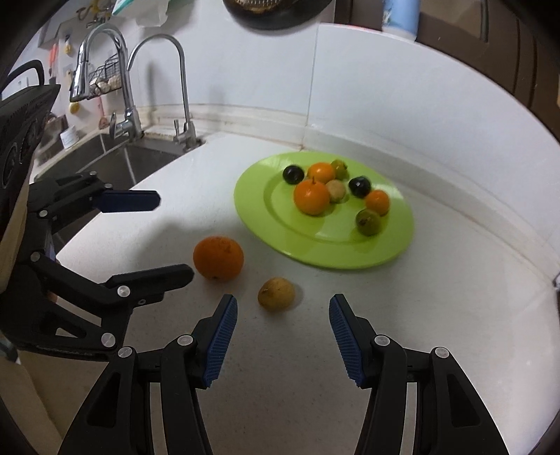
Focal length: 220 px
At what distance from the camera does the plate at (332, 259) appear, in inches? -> Approximately 7.2 in.
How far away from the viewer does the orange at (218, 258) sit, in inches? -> Approximately 6.1 in.
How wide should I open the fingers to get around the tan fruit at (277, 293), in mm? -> Approximately 27 mm.
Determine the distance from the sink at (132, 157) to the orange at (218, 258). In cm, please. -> Approximately 43.2 cm.
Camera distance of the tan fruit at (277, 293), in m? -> Approximately 0.152 m.
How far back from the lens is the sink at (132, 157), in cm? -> Approximately 38.5 cm.
